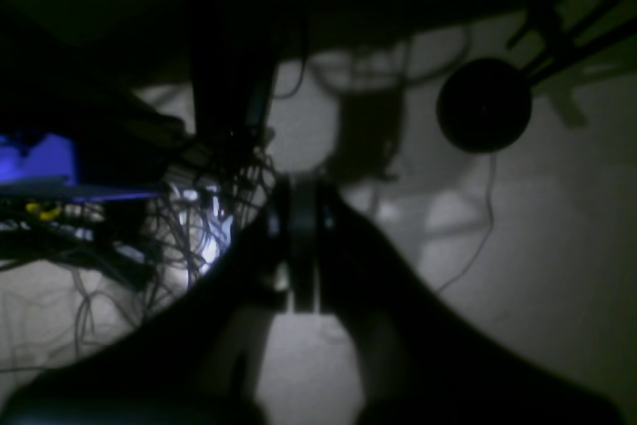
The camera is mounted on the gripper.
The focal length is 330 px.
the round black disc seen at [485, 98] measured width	17.6 centimetres
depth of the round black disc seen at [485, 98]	61.1 centimetres
